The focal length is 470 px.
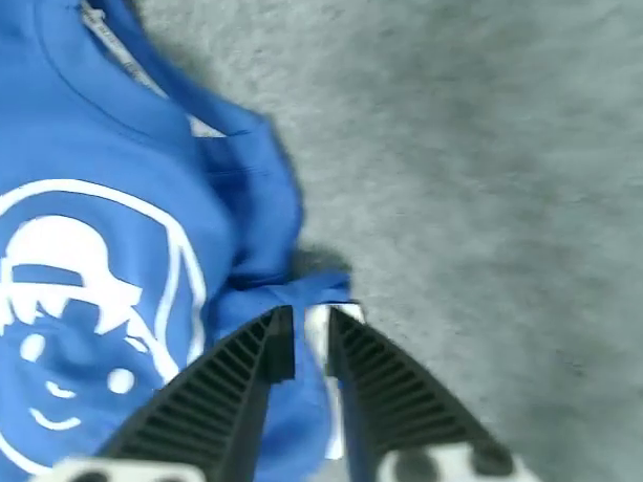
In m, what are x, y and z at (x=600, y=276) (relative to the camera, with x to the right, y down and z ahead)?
(0.139, 0.017, 0.238)

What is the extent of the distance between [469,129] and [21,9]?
20.8 cm

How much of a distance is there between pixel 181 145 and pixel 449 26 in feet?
0.456

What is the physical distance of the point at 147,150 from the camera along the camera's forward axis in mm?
201

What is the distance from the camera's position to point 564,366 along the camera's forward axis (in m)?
0.245

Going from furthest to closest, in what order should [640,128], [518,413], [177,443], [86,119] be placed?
1. [518,413]
2. [640,128]
3. [86,119]
4. [177,443]

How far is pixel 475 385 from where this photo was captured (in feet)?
0.821

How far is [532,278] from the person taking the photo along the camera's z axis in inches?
9.47

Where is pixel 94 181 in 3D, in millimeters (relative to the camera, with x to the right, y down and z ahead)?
(-97, -25, 203)

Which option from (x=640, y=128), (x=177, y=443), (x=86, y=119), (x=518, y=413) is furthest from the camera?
(x=518, y=413)

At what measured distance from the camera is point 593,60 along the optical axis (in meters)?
0.226

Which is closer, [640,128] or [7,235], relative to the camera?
[7,235]

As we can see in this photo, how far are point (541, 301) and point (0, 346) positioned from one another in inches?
10.29

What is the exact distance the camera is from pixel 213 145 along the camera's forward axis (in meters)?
0.235

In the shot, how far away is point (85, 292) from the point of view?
0.211 m

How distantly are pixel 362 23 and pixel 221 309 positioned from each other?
15.3 cm

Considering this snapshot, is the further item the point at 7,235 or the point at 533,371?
the point at 533,371

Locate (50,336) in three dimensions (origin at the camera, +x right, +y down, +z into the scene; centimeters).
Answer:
(-12.1, 4.3, 21.2)

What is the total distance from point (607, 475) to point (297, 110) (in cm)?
25.1

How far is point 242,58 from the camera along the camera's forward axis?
0.238 meters

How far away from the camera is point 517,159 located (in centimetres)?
23.4

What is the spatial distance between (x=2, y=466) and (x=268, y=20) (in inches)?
9.91
